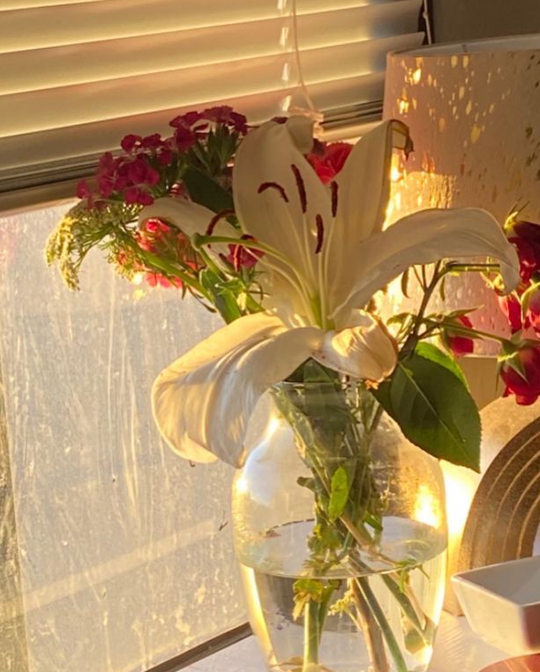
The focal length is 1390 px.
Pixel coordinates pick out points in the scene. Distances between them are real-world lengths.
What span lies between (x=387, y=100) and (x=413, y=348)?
0.30 m

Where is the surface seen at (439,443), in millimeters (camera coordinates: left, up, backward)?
(-120, -76, -986)

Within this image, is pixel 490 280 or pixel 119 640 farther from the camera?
pixel 119 640

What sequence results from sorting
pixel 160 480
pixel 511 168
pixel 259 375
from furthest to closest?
1. pixel 160 480
2. pixel 511 168
3. pixel 259 375

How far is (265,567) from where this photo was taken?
1047 mm

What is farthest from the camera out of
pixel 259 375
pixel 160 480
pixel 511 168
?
pixel 160 480

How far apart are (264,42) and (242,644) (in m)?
0.55

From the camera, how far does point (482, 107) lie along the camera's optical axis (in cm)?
113

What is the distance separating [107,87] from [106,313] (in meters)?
0.22

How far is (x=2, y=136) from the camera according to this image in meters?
1.09

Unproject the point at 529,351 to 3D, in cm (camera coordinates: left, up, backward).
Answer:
(-19, -1, -104)

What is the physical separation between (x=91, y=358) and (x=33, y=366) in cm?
7

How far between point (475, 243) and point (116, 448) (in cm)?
47

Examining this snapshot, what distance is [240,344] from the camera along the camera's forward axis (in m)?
0.97

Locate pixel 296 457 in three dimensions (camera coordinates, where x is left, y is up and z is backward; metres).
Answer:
(-0.02, -0.09, -1.03)

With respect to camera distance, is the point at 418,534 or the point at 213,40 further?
the point at 213,40

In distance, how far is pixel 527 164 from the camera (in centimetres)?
112

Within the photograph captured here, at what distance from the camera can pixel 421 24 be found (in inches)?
59.4

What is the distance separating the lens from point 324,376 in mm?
1002

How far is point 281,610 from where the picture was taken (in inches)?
41.3

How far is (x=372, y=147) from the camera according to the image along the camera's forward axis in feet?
3.30

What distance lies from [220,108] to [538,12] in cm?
69
